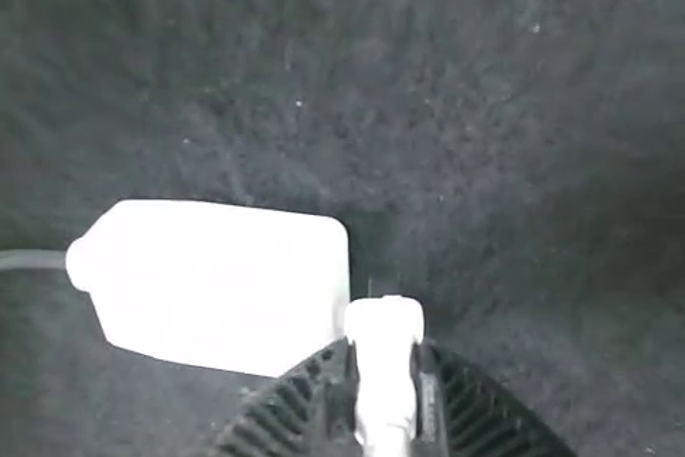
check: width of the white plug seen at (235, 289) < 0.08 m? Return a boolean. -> true
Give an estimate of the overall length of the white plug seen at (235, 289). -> About 0.055 m, I think.
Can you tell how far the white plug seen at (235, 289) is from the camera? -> It's about 0.119 m away.
